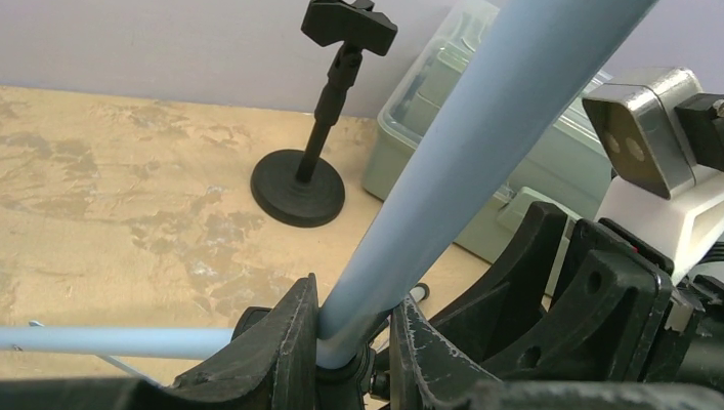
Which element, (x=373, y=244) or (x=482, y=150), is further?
(x=373, y=244)

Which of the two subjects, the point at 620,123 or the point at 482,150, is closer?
the point at 482,150

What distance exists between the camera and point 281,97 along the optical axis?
597 millimetres

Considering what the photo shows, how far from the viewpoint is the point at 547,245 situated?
18.9cm

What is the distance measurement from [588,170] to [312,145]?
284 millimetres

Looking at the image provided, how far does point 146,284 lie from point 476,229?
1.152 feet

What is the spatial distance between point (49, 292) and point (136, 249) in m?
0.073

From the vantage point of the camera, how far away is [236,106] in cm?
58.2

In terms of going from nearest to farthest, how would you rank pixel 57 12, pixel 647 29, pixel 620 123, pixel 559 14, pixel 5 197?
pixel 559 14 → pixel 620 123 → pixel 5 197 → pixel 57 12 → pixel 647 29

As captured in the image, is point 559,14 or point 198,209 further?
point 198,209

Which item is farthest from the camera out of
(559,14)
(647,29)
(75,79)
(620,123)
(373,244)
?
(647,29)

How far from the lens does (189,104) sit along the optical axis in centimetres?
55.4

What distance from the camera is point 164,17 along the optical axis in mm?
481

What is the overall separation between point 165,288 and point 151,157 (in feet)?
0.524

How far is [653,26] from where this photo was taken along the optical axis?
2.138 feet

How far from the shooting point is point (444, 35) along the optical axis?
447 millimetres

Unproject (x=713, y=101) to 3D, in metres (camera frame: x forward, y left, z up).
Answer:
(0.134, -0.110, 0.032)

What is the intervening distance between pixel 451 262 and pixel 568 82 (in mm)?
479

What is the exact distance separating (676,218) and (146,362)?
0.365 metres

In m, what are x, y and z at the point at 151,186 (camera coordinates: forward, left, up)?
(0.458, 0.214, 0.019)

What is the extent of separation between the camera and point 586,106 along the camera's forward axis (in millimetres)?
165

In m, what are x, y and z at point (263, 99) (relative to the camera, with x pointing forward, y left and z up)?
(0.591, 0.129, 0.138)

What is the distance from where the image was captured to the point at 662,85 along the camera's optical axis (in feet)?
0.467
